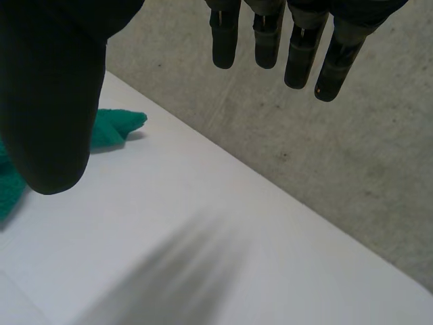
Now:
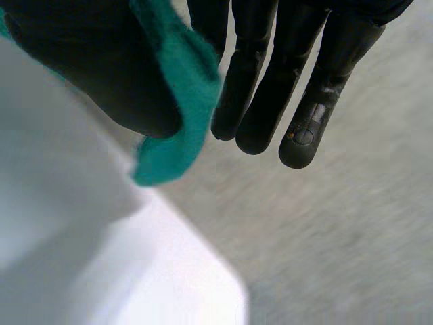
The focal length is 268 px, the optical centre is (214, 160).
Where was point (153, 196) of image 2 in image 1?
[311, 215]
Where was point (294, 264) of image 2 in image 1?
out of view
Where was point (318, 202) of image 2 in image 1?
out of view
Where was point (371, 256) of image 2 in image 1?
out of view
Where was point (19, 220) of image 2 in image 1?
[240, 255]
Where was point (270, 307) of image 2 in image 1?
out of view
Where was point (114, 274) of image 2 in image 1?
[319, 293]
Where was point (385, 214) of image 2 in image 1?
out of view
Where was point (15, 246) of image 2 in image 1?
[248, 277]
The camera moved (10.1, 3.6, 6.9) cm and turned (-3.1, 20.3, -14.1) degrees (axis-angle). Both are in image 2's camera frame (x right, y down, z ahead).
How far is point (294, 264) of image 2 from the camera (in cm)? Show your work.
Same point in image 1: out of view, so can't triangulate
Depth by eye ≈ 62.0 cm
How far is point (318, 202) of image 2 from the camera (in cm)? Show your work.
Same point in image 1: out of view, so can't triangulate
Depth by eye ≈ 58.5 cm
